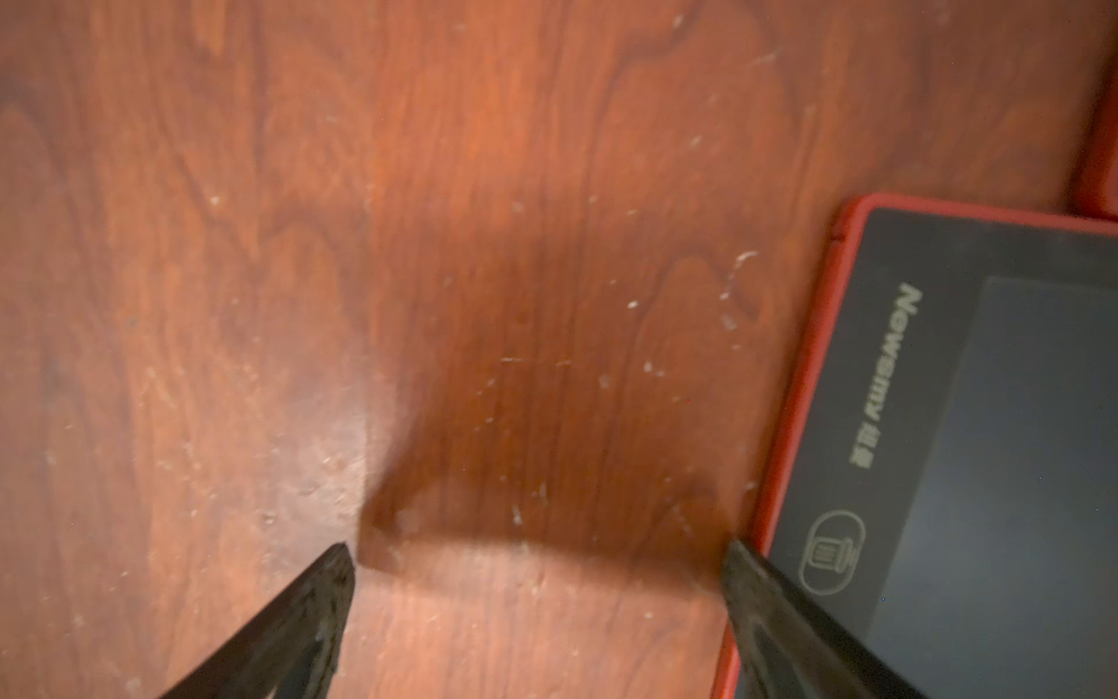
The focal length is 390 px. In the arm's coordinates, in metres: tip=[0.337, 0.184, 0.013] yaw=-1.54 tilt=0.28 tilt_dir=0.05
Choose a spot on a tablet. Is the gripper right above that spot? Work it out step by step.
Tablet: pixel (968, 423)
Going straight down, the gripper lands at: (547, 567)
Error right in the picture ≈ 0.092 m
Error up in the picture ≈ 0.036 m
Picture right, in the arm's axes = (cos(yaw), sin(yaw)) = (cos(-1.54), sin(-1.54)) = (0.031, -1.000)
Picture up, in the arm's axes = (-sin(yaw), cos(yaw)) = (1.000, 0.031)
Move = error right · picture right + error up · picture up = 0.092 · (0.031, -1.000) + 0.036 · (1.000, 0.031) = (0.039, -0.091) m
Target = tip + move = (0.337, 0.184) + (0.039, -0.091) = (0.376, 0.093) m
Distance to move = √(0.039² + (-0.091)²) = 0.099 m
Lined up (within 0.02 m)? 0.099 ≥ 0.02, so no
